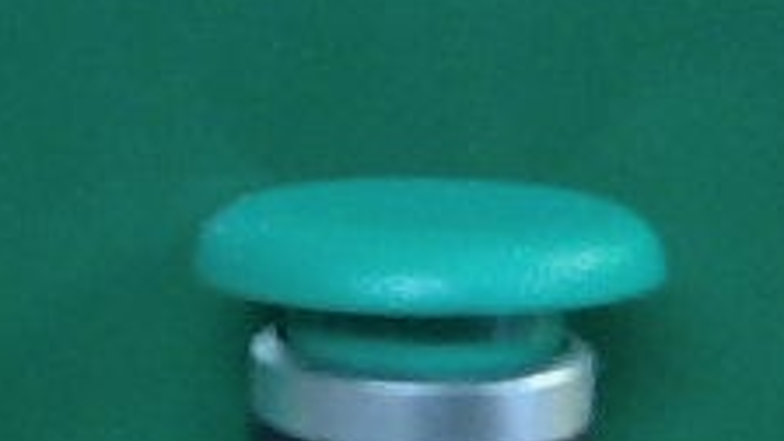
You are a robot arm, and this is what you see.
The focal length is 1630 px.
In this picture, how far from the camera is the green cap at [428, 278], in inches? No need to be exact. around 5 inches
